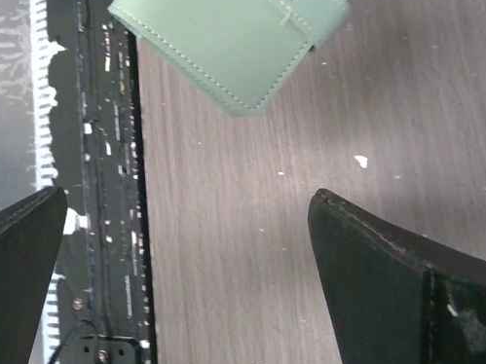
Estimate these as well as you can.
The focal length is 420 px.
forward reach from the jaw tips to the wallet @ x=232, y=0 ... 68 mm
the wallet @ x=232, y=0 left or right of hand ... right
